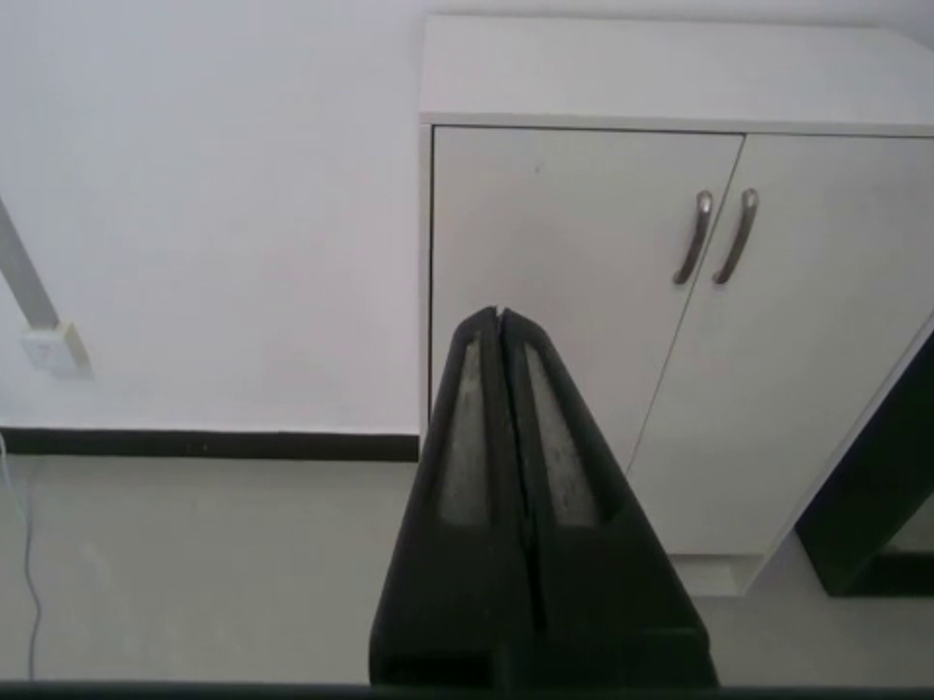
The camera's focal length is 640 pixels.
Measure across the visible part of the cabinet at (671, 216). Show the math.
Real span: about 57.5 cm
Edge pixels: (426, 51), (898, 370)
Span in pixels = sqrt((898 - 426)^2 + (370 - 51)^2) = 570 px
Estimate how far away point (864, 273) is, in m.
0.58
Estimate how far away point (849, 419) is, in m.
0.71
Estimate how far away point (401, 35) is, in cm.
69.0
